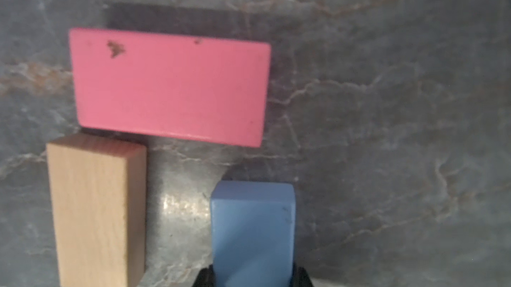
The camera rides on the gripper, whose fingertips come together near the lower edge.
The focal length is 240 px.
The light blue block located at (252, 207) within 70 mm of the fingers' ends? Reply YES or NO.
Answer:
YES.
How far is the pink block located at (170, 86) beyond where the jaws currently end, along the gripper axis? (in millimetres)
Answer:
Approximately 10 mm.
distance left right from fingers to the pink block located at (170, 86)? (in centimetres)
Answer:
2.4 cm to the left or so.
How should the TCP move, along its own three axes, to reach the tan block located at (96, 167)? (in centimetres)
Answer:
You'd move 5.3 cm to the left, 4.6 cm up and 0.8 cm forward.
